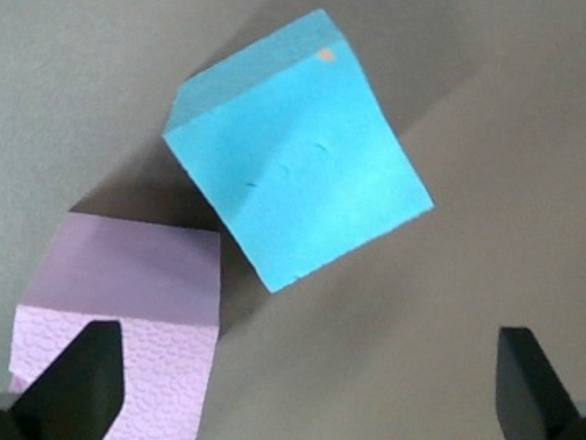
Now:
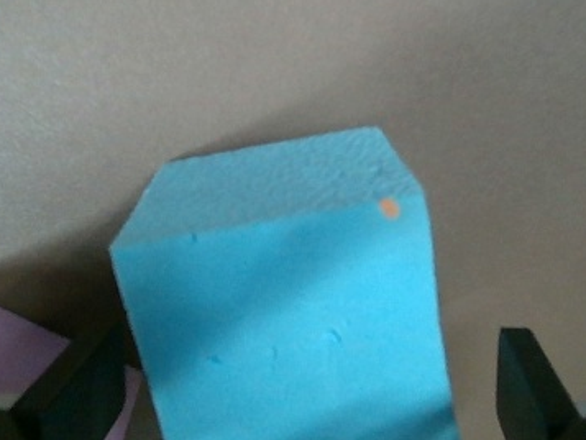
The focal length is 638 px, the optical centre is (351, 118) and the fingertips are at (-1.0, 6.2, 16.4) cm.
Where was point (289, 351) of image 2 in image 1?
[295, 165]
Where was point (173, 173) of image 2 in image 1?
[189, 85]
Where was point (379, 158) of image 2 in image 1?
[320, 27]
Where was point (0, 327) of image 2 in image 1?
[114, 227]
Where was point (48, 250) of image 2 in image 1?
[126, 168]
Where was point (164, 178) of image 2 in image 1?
[185, 90]
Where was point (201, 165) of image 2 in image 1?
[206, 74]
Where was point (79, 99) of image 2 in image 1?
[107, 58]
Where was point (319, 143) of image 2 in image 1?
[281, 33]
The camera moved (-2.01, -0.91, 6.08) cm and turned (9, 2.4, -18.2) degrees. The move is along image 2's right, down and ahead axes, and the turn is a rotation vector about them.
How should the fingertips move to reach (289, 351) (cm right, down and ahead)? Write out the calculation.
In image 1: (295, 165)
Lens distortion: small
With the camera's turn undone = (295, 165) rotated by (-9, -2.4, 18.2) degrees = (239, 242)
Disparity in y = 242 - 351 = -109 px
Pixels from centre = 242 - 118 = 124 px
Depth = (focal length * move down - pixels from centre * move ahead) / disparity = (638 * (-0.91) - 124 * 6.08) / (-109) = (-580.58 - 753.92) / (-109) = -1334.5 / (-109) = 12.2 cm
Right of the camera = (x - centre x) * depth / focal length = (289 - 351) * 12.2 / 638 = -1.2 cm
Down from the camera = (y - centre y) * depth / focal length = (351 - 118) * 12.2 / 638 = 4.5 cm
Offset = (right, down, depth) - fingertips = (-1.2, 4.5, 12.2) - (-1.0, 6.2, 16.4) = (-0.2, -1.7, -4.2) cm
Would closing now pinch that exact spot? no
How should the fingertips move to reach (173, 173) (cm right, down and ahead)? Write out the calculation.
In image 1: (189, 85)
Lens distortion: small
With the camera's turn undone = (189, 85) rotated by (-9, -2.4, 18.2) degrees = (164, 130)
Disparity in y = 130 - 173 = -43 px
Pixels from centre = 130 - 118 = 12 px
Depth = (focal length * move down - pixels from centre * move ahead) / disparity = (638 * (-0.91) - 12 * 6.08) / (-43) = (-580.58 - 72.96) / (-43) = -653.54 / (-43) = 15.2 cm
Right of the camera = (x - centre x) * depth / focal length = (173 - 351) * 15.2 / 638 = -4.2 cm
Down from the camera = (y - centre y) * depth / focal length = (173 - 118) * 15.2 / 638 = 1.3 cm
Offset = (right, down, depth) - fingertips = (-4.2, 1.3, 15.2) - (-1.0, 6.2, 16.4) = (-3.2, -4.9, -1.2) cm
Would closing now pinch that exact spot? no
